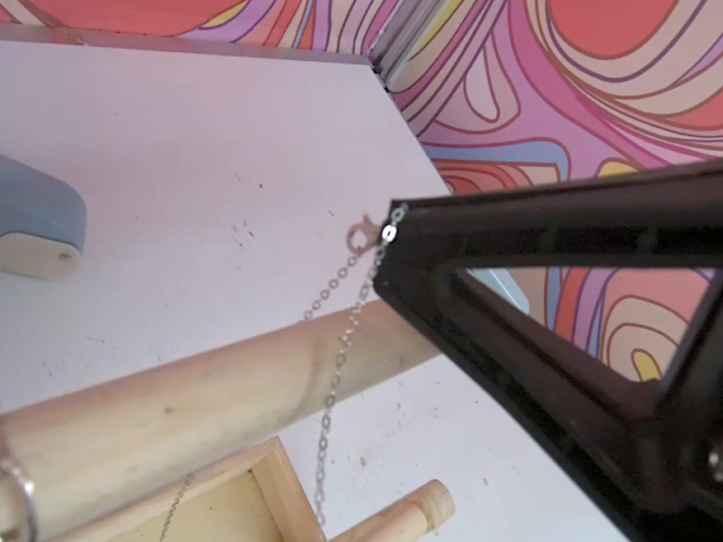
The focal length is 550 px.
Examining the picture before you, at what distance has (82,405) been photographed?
0.08m

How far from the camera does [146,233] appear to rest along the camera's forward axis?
1.340ft

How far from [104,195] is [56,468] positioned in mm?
369

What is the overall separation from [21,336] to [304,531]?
19.9cm

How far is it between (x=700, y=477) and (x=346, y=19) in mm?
700

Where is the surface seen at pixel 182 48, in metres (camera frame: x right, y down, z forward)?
(-0.170, -0.194, 0.553)

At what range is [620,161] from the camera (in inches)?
24.35

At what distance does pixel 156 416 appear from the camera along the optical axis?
85mm

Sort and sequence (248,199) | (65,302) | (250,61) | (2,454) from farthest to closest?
(250,61) > (248,199) > (65,302) > (2,454)

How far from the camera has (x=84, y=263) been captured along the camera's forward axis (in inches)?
14.51

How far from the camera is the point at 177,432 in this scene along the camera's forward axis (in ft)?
0.28

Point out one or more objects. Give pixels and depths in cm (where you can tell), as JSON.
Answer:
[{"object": "jewelry display stand", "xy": [167, 409], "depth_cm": 8.6}, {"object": "thin necklace", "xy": [323, 442]}]

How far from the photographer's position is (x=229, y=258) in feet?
1.44

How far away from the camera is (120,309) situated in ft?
1.20

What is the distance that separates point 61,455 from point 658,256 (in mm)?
93

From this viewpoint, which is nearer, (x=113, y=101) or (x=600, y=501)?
(x=600, y=501)

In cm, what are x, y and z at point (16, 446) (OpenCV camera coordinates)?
(-4.6, 2.2, 7.2)

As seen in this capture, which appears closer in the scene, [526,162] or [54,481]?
[54,481]
